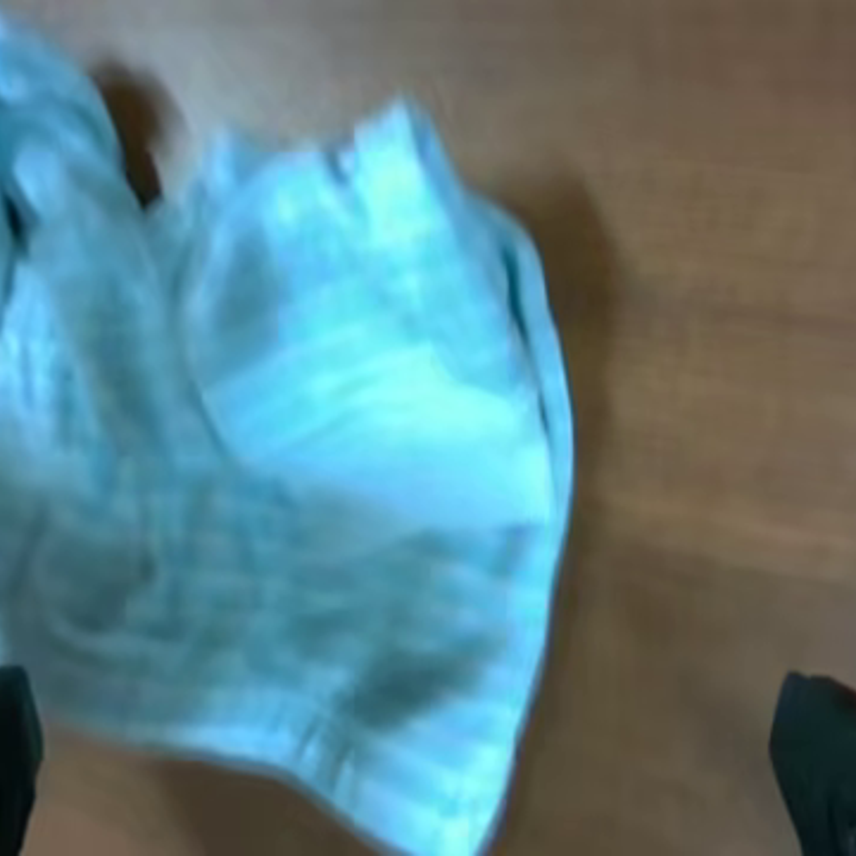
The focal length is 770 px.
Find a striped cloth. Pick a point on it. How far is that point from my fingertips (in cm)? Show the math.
Where the fingertips would meet: pixel (421, 708), depth: about 9.5 cm
Striped cloth: pixel (265, 524), depth: about 20.4 cm
Forward = object depth - fingertip depth = 20.4 - 9.5 = 10.9 cm
Right of the fingertips: about -4.2 cm
Down from the fingertips: about -0.9 cm
Straight-line distance = sqrt(forward^2 + right^2 + down^2) = sqrt(10.9^2 + (-4.2)^2 + (-0.9)^2) = 11.7 cm
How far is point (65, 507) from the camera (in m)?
0.23
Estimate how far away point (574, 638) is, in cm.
18.4
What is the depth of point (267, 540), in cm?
20.5
